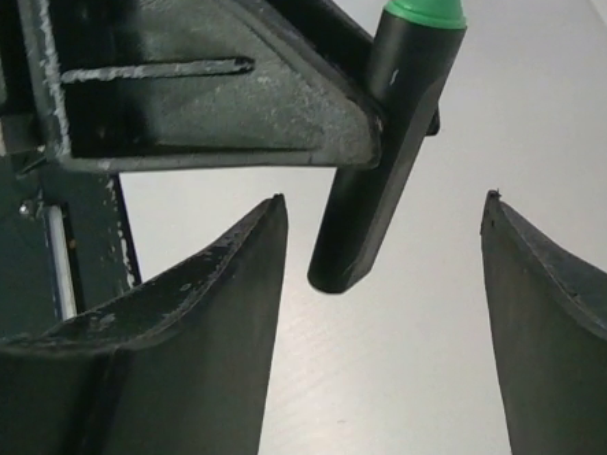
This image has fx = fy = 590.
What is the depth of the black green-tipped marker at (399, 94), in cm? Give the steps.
Real size ~ 1.7 cm
Endpoints: (364, 82), (436, 108)
Apparent size = sqrt((436 - 364)**2 + (108 - 82)**2) = 77 px
Depth = focal length * real size / apparent size = 590 * 1.7 / 77 = 13.0 cm
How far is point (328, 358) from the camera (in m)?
0.341
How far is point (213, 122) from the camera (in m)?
0.141
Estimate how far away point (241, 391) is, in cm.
9.7
